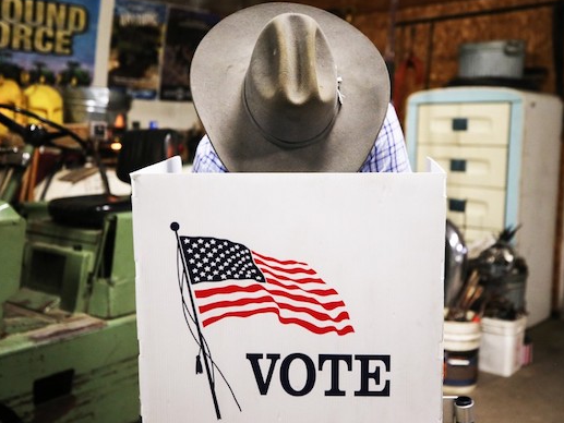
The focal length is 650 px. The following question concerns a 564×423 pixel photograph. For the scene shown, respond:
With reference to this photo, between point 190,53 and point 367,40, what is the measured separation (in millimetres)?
4477

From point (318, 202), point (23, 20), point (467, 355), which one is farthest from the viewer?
point (23, 20)

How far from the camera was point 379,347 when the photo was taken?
1.17 meters

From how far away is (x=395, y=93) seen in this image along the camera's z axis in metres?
5.34

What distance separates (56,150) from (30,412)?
117 inches

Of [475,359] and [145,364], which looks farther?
[475,359]

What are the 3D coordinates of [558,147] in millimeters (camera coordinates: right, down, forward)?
(2010, -465, 4667)

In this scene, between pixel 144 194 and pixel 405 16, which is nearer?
pixel 144 194

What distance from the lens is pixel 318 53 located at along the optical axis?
1.40 metres

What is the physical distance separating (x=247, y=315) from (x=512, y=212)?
3463 mm

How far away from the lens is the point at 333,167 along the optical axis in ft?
4.85

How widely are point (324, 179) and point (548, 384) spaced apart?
2964 millimetres

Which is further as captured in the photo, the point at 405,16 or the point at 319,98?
the point at 405,16

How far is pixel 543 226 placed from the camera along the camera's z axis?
4.60 meters

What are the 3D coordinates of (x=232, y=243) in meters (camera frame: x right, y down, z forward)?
(-0.09, 0.06, 1.16)

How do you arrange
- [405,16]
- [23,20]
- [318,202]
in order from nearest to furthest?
[318,202]
[23,20]
[405,16]

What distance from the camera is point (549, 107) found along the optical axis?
14.7 feet

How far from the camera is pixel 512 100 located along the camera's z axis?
4.17 metres

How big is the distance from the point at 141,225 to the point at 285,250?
0.86ft

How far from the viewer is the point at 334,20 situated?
162 centimetres

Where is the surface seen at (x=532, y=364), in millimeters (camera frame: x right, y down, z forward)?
(1512, 924, 3864)

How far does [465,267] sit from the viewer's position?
209cm

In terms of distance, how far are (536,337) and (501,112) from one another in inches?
60.9
